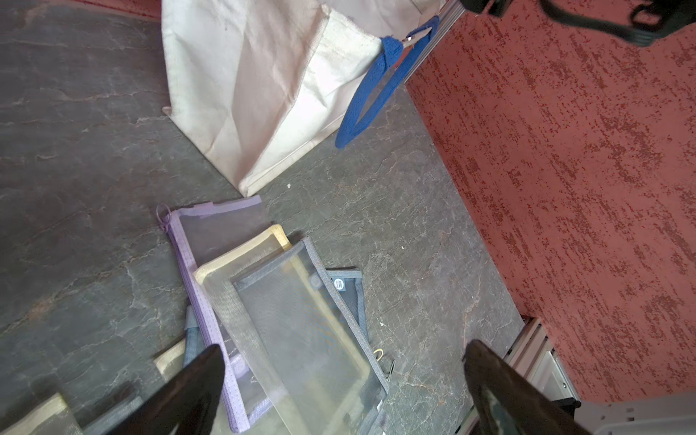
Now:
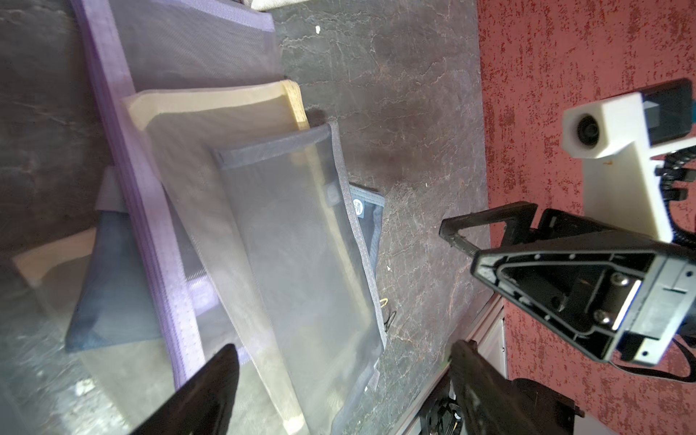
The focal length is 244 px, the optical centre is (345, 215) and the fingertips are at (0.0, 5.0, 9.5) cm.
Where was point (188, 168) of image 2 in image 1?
[223, 295]
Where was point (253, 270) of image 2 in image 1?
[266, 345]
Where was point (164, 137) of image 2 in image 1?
[211, 284]
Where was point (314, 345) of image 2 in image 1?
[320, 393]
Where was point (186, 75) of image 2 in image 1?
[218, 247]
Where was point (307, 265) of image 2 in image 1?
[303, 334]
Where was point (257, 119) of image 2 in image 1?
[258, 254]
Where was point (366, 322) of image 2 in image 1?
[364, 371]
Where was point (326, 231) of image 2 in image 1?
[315, 307]
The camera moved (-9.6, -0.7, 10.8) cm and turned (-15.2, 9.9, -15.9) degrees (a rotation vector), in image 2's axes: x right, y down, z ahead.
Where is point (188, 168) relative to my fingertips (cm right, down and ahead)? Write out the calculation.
Same point in image 1: (223, 295)
Lens distortion: small, but non-square pixels can throw off triangulation
Depth ≈ 13.4 cm
Right of the camera = (x - centre x) × depth / focal length = (188 - 345) × 13.4 / 244 = -8.6 cm
Down from the camera = (y - centre y) × depth / focal length = (168 - 215) × 13.4 / 244 = -2.6 cm
Offset = (right, down, depth) - fingertips = (-8.6, -2.6, 13.4) - (0.0, 5.0, 9.5) = (-8.6, -7.6, 3.9) cm
Between the fingers? no
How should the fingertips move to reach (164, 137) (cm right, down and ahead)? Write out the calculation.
Same point in image 1: (211, 284)
Lens distortion: small, but non-square pixels can throw off triangulation
Depth ≈ 12.6 cm
Right of the camera ≈ -9.4 cm
Down from the camera ≈ -3.8 cm
Offset = (right, down, depth) - fingertips = (-9.4, -3.8, 12.6) - (0.0, 5.0, 9.5) = (-9.4, -8.8, 3.1) cm
Between the fingers? no
